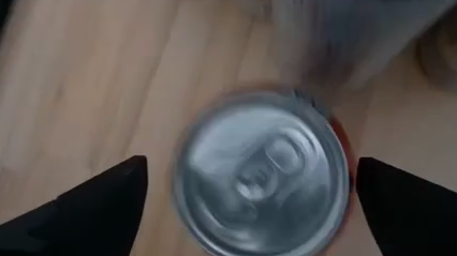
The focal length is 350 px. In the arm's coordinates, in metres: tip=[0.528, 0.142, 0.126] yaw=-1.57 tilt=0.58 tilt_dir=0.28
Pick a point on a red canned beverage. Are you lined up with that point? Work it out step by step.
Red canned beverage: pixel (263, 180)
Where the gripper would land: (256, 174)
Offset right in the image ≈ 0.003 m
Offset up in the image ≈ -0.001 m
Image right, in the arm's axes = (cos(yaw), sin(yaw)) = (cos(-1.57), sin(-1.57)) = (0.001, -1.000)
Image up, in the arm's axes = (-sin(yaw), cos(yaw)) = (1.000, 0.001)
Move = offset right · image right + offset up · image up = 0.003 · (0.001, -1.000) + (-0.001) · (1.000, 0.001) = (-0.001, -0.003) m
Target = tip + move = (0.528, 0.142) + (-0.001, -0.003) = (0.527, 0.139) m
Distance to move = √((-0.001)² + (-0.003)²) = 0.003 m
Lined up (within 0.02 m)? 0.003 < 0.02, so yes
